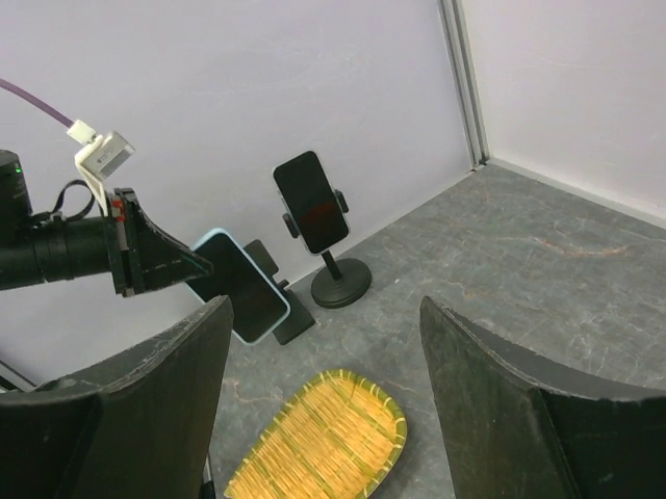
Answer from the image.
Operator: For this image, determine the depth of the low black phone stand at column 296, row 324. Roughly is fine.
Robot: Approximately 689 mm.
Operator: For this image, determine the depth of the point at column 510, row 247. Roughly is fine.
Robot: Approximately 643 mm.
Operator: For this image, determine the depth of the dark phone at column 310, row 203. Roughly is fine.
Robot: Approximately 586 mm.
Operator: For this image, determine the depth of the point at column 462, row 417. Roughly is fine.
Robot: Approximately 103 mm.
Operator: For this image, determine the depth of the point at column 386, row 403. Roughly is fine.
Robot: Approximately 486 mm.
Operator: For this image, determine the depth of the point at column 121, row 241. Roughly is fine.
Robot: Approximately 377 mm.
Operator: What distance separates the point at column 362, row 100 from the camera? Roughly is fine.
Robot: Approximately 765 mm.
